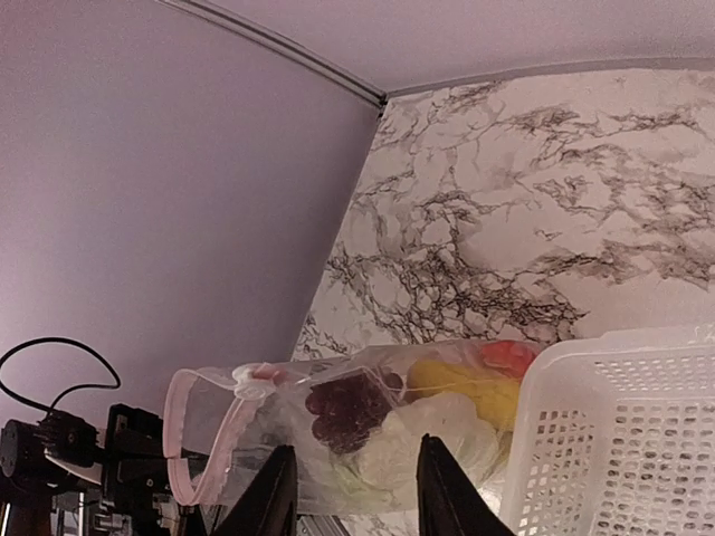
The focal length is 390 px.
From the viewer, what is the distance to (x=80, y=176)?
1.866 feet

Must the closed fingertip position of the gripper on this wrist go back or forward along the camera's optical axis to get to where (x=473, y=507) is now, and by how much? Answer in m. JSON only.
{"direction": "back", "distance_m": 0.033}

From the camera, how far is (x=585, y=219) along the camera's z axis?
1.109ft

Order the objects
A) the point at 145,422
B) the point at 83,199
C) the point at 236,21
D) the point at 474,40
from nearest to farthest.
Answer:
1. the point at 145,422
2. the point at 474,40
3. the point at 83,199
4. the point at 236,21

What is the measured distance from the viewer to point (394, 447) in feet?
0.754

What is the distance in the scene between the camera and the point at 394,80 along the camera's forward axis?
2.297 feet

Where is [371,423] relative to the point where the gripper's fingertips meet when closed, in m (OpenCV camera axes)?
(0.014, 0.049, 0.139)

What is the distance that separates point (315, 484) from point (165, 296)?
574 mm

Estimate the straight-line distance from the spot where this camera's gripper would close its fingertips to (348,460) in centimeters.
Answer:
15.7

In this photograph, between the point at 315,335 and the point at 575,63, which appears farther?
the point at 315,335

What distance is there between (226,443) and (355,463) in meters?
0.092

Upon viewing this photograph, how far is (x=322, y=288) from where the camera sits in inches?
29.20

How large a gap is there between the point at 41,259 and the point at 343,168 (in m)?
0.642

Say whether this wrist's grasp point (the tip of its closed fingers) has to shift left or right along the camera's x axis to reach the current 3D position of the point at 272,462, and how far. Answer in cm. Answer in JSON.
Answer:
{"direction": "left", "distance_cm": 1.9}

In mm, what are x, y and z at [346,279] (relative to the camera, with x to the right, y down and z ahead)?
(-3, 25, 679)

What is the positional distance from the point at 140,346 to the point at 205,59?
22.61 inches

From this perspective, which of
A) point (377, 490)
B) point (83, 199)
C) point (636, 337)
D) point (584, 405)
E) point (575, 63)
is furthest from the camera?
point (83, 199)

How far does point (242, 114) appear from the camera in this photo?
686 mm

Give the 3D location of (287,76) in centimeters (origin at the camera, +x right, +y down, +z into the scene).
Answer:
(-12.2, -38.0, 70.7)

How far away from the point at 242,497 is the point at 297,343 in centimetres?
71.5

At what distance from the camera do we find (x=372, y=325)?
58.7 centimetres

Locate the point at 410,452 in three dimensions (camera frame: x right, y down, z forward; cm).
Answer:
(4.1, 12.3, 23.1)

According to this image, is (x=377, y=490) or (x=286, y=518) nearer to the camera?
(x=286, y=518)

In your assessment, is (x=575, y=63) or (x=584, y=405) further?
(x=575, y=63)

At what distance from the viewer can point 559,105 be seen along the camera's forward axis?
390 millimetres

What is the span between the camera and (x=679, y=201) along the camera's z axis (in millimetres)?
255

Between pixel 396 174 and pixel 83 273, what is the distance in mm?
603
